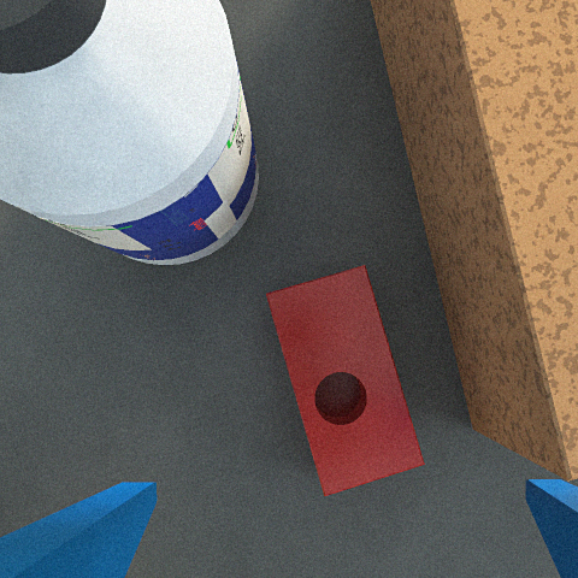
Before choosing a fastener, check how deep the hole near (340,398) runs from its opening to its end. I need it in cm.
1.8
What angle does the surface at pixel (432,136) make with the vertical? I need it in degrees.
0
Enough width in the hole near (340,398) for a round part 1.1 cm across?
yep
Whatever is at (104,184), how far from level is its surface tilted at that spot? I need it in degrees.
53
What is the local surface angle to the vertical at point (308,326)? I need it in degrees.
90
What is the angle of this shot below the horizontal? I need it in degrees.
86
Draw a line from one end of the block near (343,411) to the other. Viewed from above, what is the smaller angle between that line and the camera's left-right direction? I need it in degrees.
74
